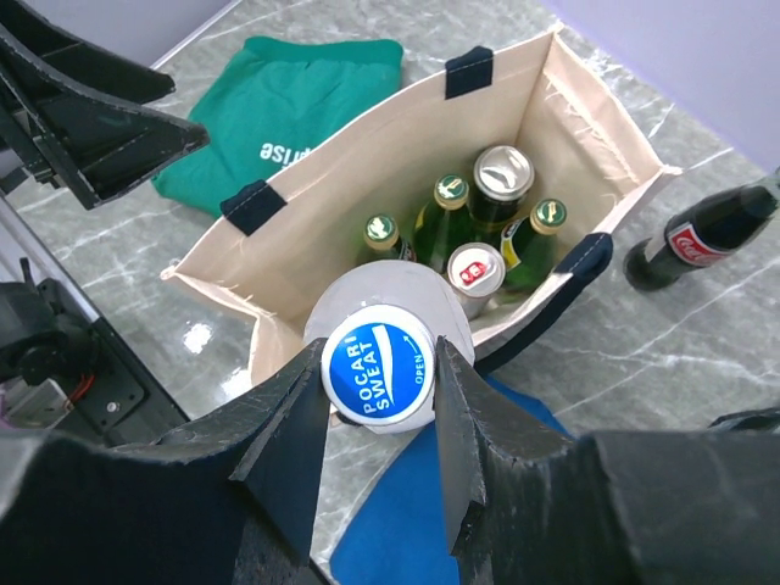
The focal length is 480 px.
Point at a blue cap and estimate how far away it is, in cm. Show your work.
Location: (378, 354)
Endpoints: (377, 305), (377, 425)
Size in pixels = 425 - 305 = 120 px
Real size ≈ 3.1 cm
Depth = focal length * real size / size in pixels = 480 * 3.1 / 120 = 12.4 cm
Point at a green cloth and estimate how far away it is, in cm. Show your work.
Location: (283, 96)
Endpoints: (154, 183), (355, 41)
Size in pixels = sqrt((355 - 154)^2 + (183 - 41)^2) = 246 px
Real size ≈ 30.4 cm
Depth = focal length * real size / size in pixels = 480 * 30.4 / 246 = 59.3 cm
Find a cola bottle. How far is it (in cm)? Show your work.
Location: (713, 228)
Endpoints: (693, 205), (721, 258)
Size in pixels = sqrt((721 - 693)^2 + (258 - 205)^2) = 60 px
Real size ≈ 5.4 cm
Depth = focal length * real size / size in pixels = 480 * 5.4 / 60 = 43.2 cm
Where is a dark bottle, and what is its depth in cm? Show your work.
Location: (443, 228)
Endpoints: (422, 209), (470, 236)
Size in pixels = sqrt((470 - 422)^2 + (236 - 209)^2) = 55 px
Real size ≈ 5.4 cm
Depth = focal length * real size / size in pixels = 480 * 5.4 / 55 = 47.1 cm
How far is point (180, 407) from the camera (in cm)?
55.0
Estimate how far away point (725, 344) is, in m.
0.546
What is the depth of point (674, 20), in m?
0.551
